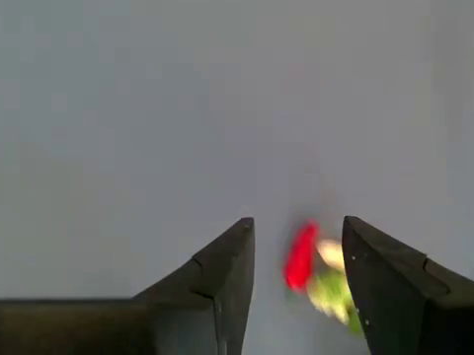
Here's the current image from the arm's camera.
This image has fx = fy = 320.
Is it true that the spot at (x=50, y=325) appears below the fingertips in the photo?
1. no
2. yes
2.

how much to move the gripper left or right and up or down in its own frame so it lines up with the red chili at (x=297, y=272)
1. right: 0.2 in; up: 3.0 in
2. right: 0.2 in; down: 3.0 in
2.

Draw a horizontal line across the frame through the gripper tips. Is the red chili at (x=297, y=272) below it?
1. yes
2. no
1.

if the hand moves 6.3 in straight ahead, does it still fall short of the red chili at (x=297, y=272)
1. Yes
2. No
2.

